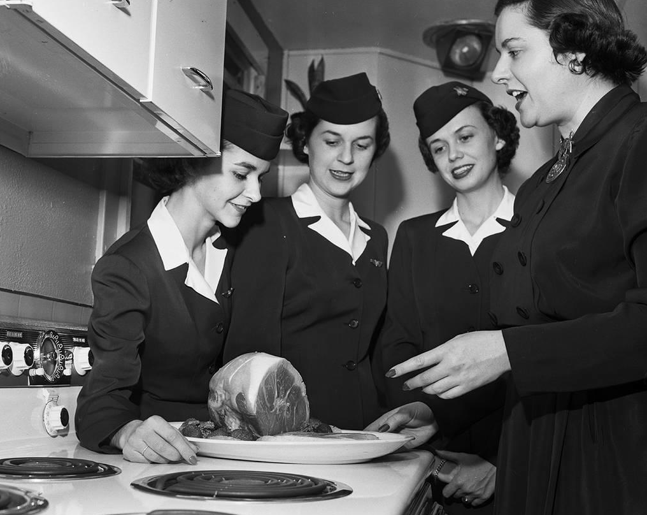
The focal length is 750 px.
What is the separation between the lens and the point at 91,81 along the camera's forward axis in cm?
115

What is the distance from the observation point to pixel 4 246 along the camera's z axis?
58.3 inches

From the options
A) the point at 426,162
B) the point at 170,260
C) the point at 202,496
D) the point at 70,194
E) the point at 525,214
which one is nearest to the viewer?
the point at 202,496

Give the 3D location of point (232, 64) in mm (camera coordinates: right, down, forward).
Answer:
(-326, -687, 2670)

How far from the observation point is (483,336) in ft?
3.33

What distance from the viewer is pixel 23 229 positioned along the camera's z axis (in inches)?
61.1

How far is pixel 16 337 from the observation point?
136 cm

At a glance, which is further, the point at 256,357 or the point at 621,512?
the point at 256,357

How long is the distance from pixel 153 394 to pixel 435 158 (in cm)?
113

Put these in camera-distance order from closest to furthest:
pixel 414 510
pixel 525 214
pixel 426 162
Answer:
pixel 414 510 → pixel 525 214 → pixel 426 162

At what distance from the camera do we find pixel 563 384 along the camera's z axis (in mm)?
964

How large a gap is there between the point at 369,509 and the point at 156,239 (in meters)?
0.83

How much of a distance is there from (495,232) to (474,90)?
0.44 m

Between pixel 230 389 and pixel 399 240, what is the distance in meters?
0.89

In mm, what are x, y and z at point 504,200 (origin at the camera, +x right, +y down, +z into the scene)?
(510, -161, 2122)

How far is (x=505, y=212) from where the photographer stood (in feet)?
6.82

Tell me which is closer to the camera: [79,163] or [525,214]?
[525,214]

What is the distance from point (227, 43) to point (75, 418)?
64.3 inches

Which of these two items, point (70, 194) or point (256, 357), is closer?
point (256, 357)

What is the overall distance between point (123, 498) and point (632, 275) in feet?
2.30

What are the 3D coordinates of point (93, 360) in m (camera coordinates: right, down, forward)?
(-0.45, 0.20, 1.46)

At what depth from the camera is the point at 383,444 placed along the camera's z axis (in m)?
1.18

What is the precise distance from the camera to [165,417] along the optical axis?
1.46 m
